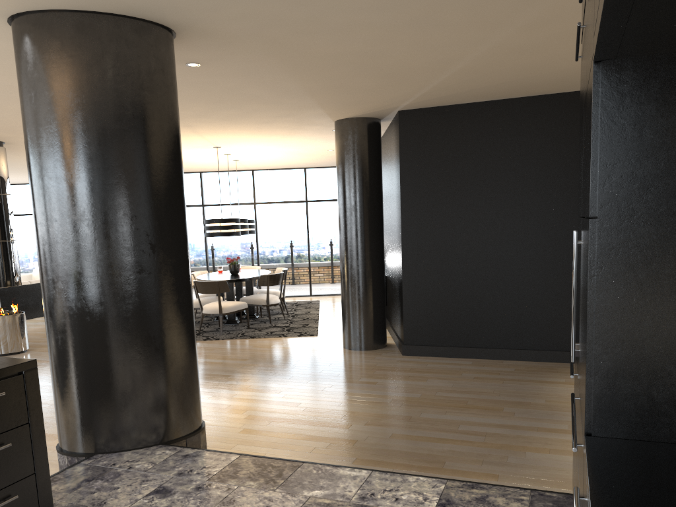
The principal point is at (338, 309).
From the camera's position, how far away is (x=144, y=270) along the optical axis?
11.4 feet

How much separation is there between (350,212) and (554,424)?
3.53 metres

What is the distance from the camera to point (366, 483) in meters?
2.97

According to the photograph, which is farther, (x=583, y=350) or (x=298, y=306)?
(x=298, y=306)

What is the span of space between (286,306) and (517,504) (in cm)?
765

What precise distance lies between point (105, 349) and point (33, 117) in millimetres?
1363

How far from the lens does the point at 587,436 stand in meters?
1.35

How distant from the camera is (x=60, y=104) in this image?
10.6 ft

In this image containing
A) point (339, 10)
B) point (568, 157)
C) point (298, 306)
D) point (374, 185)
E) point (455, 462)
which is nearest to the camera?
point (339, 10)

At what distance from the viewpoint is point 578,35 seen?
204 centimetres

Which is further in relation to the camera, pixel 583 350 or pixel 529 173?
pixel 529 173

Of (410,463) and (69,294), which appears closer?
(69,294)

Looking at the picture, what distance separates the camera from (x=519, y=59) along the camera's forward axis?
449 centimetres

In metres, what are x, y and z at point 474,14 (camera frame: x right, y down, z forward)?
(0.81, -1.75, 3.46)

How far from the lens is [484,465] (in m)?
3.66

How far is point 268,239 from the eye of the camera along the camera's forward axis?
1251cm

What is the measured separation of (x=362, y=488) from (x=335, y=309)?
775 cm

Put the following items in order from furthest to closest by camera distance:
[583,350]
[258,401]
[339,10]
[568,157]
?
[568,157]
[258,401]
[339,10]
[583,350]

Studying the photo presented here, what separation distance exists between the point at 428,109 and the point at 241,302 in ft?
13.2

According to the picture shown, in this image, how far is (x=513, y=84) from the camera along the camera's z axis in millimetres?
5354

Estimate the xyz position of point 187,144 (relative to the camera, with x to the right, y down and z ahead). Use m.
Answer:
(-2.14, -2.34, 8.26)

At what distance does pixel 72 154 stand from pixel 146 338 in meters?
1.12

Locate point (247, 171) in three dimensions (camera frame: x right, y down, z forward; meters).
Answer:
(-1.92, -2.90, 12.31)
